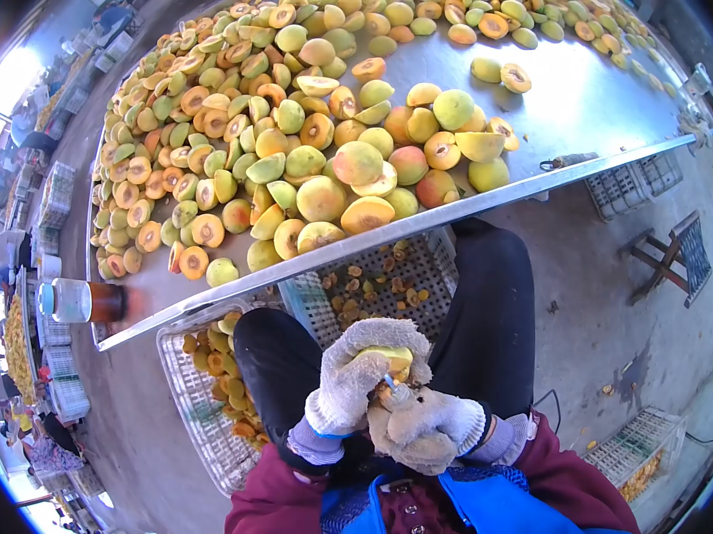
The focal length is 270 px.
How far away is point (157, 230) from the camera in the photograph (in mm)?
453

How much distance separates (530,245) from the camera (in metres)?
0.708

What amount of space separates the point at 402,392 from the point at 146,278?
0.590m

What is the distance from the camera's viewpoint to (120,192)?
431mm

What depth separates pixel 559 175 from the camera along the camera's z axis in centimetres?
30.3

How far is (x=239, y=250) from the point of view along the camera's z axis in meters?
0.450

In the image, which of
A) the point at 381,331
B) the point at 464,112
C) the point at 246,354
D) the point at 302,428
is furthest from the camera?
the point at 246,354

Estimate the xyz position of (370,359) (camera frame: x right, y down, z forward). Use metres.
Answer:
(0.011, 0.069, 0.196)

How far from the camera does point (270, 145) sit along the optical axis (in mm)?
385

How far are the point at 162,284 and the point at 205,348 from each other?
1.069 feet

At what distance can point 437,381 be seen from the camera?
14.35 inches

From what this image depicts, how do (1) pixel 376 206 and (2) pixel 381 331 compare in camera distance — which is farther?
(1) pixel 376 206

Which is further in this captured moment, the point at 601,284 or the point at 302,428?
the point at 601,284

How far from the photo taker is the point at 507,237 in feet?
1.048

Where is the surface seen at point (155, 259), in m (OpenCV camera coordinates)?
(-0.436, -0.015, 0.477)

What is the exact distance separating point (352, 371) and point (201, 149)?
479mm

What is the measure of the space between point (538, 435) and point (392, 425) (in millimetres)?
216

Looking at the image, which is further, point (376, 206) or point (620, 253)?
point (620, 253)

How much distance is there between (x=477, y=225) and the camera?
1.358 feet

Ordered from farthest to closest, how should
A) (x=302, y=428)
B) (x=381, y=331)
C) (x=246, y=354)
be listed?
(x=246, y=354), (x=302, y=428), (x=381, y=331)

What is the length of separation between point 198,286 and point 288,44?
1.671 feet

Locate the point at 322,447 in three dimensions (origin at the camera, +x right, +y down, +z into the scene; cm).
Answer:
(-3.7, 19.6, 24.9)

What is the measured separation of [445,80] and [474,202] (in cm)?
27.2
